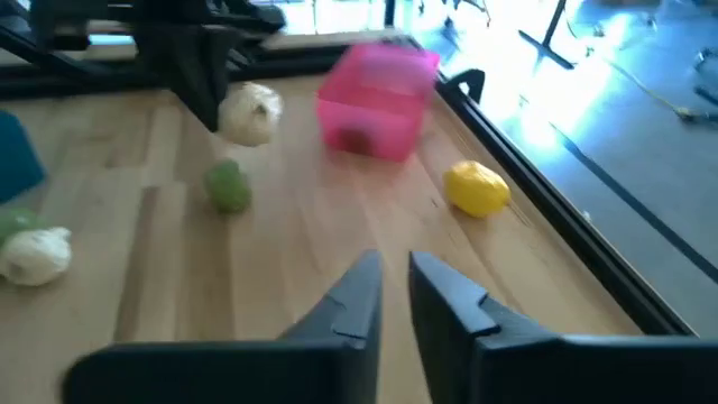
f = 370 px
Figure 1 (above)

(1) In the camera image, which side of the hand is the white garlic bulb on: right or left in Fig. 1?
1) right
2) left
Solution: 2
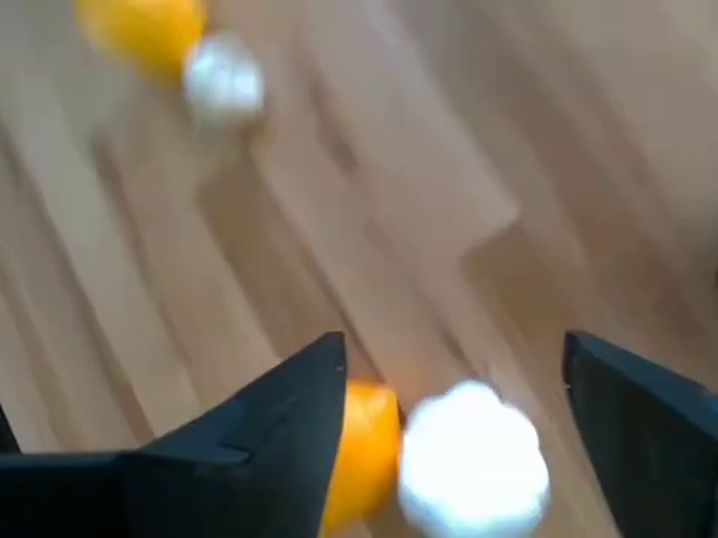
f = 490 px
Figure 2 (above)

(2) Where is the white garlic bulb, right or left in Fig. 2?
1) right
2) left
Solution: 1
